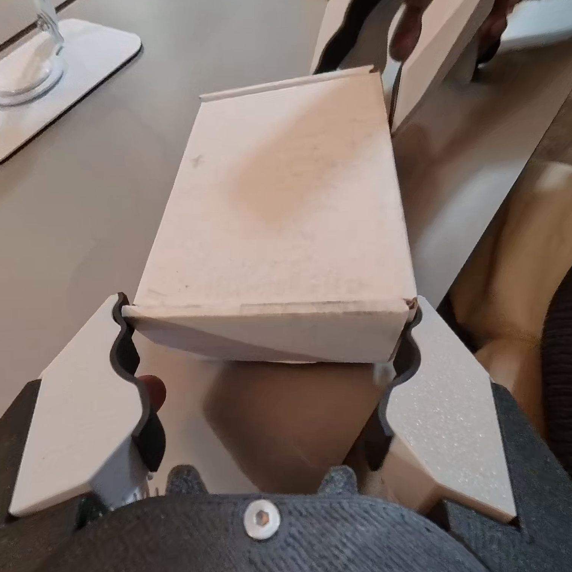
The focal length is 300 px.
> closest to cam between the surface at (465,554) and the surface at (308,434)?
the surface at (465,554)
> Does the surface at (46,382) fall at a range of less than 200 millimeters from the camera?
yep
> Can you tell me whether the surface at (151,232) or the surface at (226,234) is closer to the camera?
the surface at (226,234)
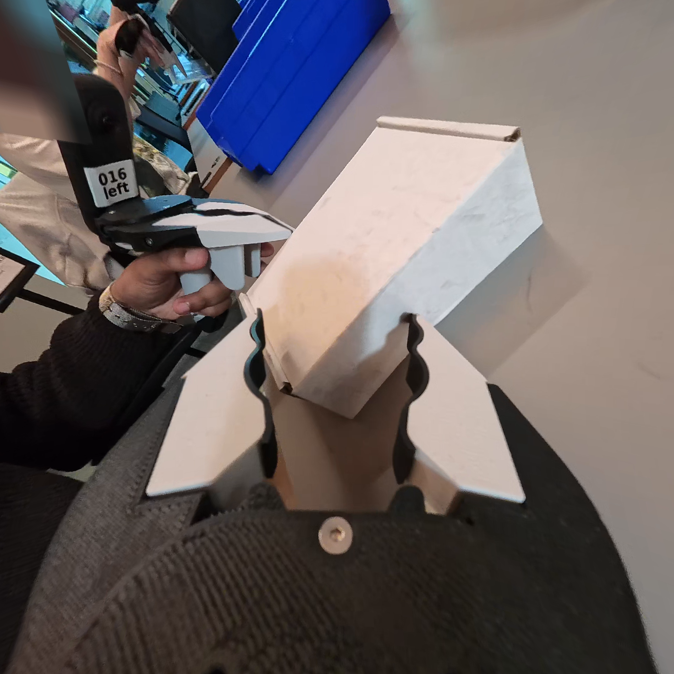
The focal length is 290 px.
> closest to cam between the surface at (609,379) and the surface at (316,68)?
the surface at (609,379)
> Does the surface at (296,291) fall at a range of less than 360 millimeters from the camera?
yep
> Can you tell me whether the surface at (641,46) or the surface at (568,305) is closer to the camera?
the surface at (568,305)
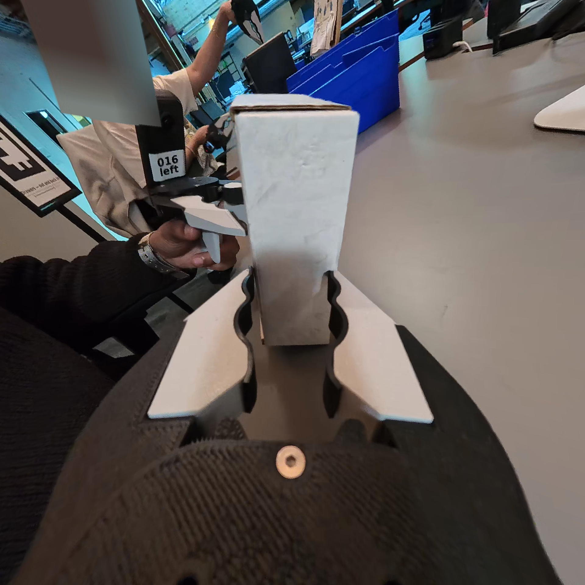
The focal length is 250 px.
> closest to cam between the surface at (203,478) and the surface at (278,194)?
the surface at (203,478)
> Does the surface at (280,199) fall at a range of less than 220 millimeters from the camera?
yep
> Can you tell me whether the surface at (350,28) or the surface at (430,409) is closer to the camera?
the surface at (430,409)
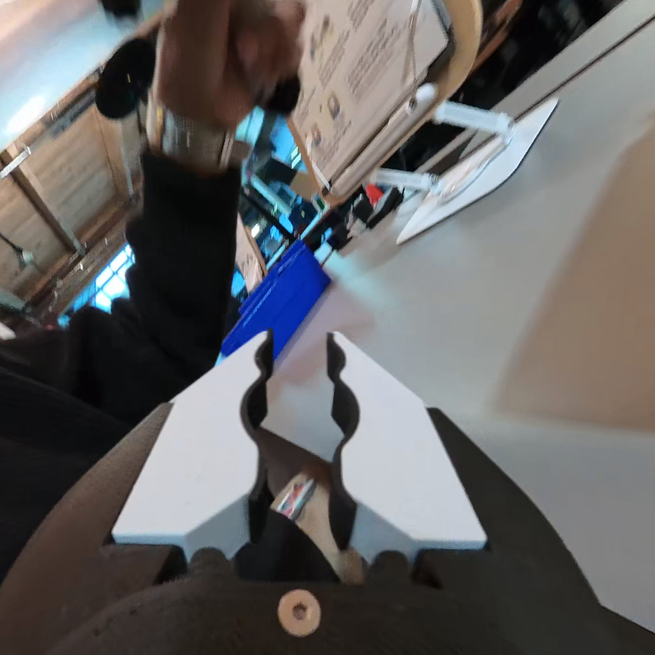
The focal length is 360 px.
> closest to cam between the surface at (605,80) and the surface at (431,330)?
the surface at (431,330)
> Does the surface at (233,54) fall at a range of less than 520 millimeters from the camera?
yep
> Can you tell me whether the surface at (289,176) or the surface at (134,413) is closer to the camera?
the surface at (134,413)
